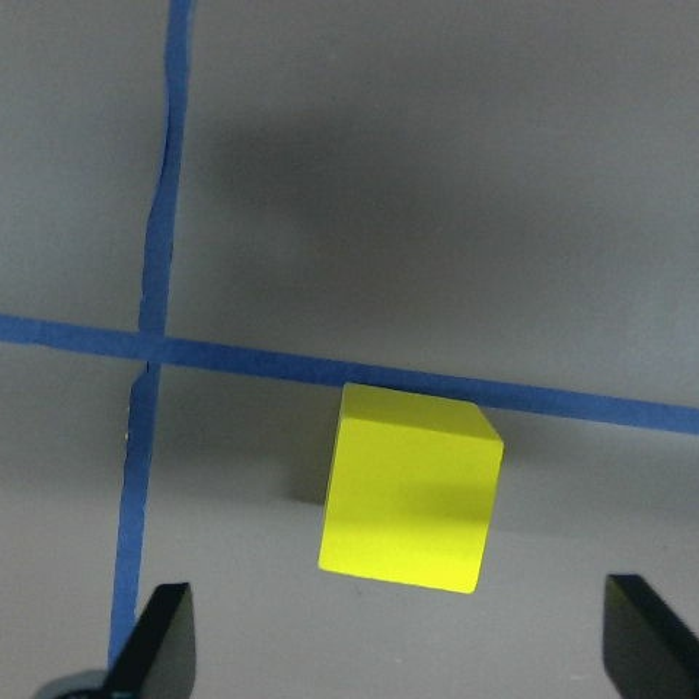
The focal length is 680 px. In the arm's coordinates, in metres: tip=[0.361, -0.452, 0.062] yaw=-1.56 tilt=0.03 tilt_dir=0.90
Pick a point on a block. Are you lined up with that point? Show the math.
Block: pixel (417, 457)
Going straight down, the gripper lands at: (389, 543)
Error right in the picture ≈ 0.008 m
Error up in the picture ≈ 0.025 m
Picture right, in the arm's axes = (cos(yaw), sin(yaw)) = (cos(-1.56), sin(-1.56)) = (0.011, -1.000)
Picture up, in the arm's axes = (-sin(yaw), cos(yaw)) = (1.000, 0.011)
Move = error right · picture right + error up · picture up = 0.008 · (0.011, -1.000) + 0.025 · (1.000, 0.011) = (0.025, -0.008) m
Target = tip + move = (0.361, -0.452) + (0.025, -0.008) = (0.386, -0.460) m
Length of the move = √(0.025² + (-0.008)²) = 0.026 m
Lined up (within 0.02 m)? 0.026 ≥ 0.02, so no
